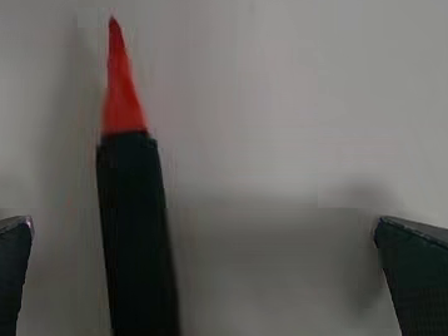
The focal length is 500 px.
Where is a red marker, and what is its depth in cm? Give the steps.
Pixel: (142, 288)
Endpoints: (106, 258), (170, 251)
Size in pixels = sqrt((170 - 106)**2 + (258 - 251)**2) = 64 px
Real size ~ 1.3 cm
Depth = focal length * real size / size in pixels = 500 * 1.3 / 64 = 10.2 cm
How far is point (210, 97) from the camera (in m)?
0.118
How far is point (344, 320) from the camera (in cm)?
10.4
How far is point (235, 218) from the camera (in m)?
0.111
